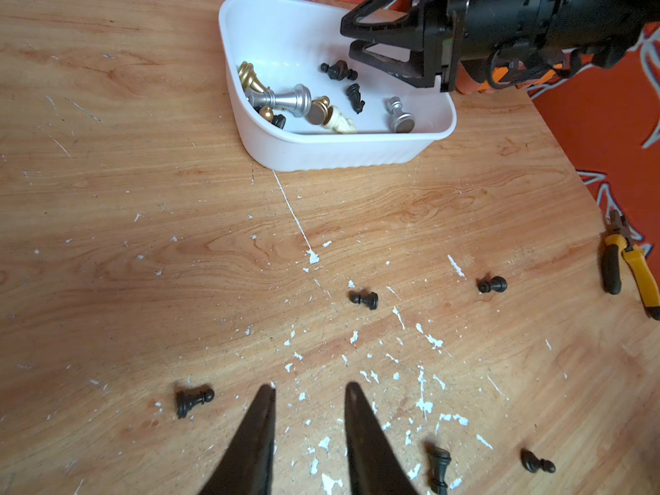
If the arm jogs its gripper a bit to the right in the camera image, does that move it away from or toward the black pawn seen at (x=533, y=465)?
Toward
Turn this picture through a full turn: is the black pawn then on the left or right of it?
Right
